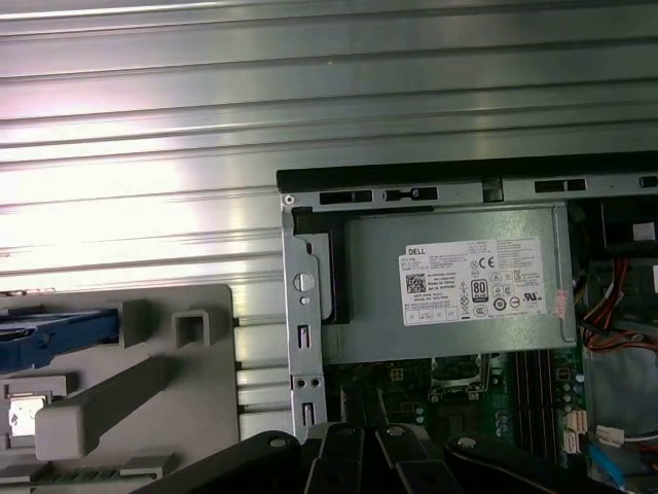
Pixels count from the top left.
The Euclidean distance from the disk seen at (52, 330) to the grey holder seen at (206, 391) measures 5.9 inches.
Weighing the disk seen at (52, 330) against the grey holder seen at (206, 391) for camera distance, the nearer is the disk.
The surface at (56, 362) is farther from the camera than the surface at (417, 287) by 5.6 inches.
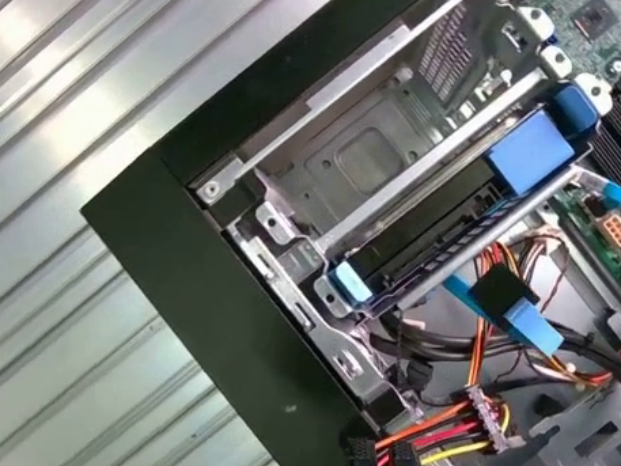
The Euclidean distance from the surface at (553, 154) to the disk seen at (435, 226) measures 2.0 inches.
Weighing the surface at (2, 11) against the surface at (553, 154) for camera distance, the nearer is the surface at (553, 154).
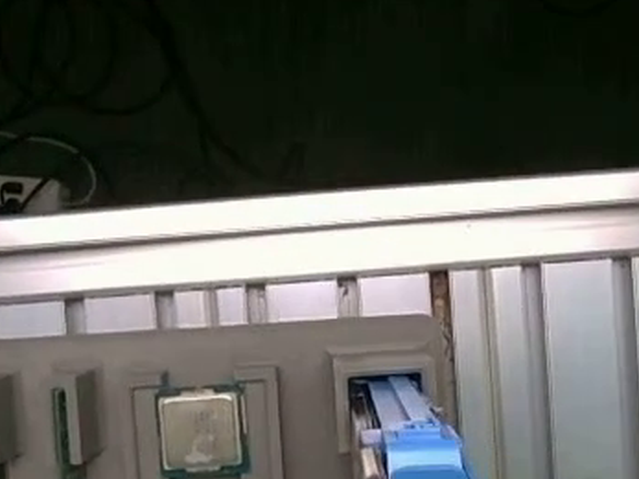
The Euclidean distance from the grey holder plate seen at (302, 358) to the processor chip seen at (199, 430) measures 2.0 inches.
